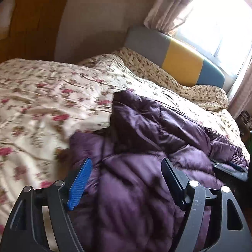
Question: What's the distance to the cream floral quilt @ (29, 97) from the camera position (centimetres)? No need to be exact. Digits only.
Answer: 21

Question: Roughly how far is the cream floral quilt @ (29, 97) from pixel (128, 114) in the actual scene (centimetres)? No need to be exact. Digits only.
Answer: 24

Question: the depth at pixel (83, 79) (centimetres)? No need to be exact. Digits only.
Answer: 32

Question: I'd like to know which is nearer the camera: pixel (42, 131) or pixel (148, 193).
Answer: pixel (148, 193)

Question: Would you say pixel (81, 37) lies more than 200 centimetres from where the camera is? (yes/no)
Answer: no

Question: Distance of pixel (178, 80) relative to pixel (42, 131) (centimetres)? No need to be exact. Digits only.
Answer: 107

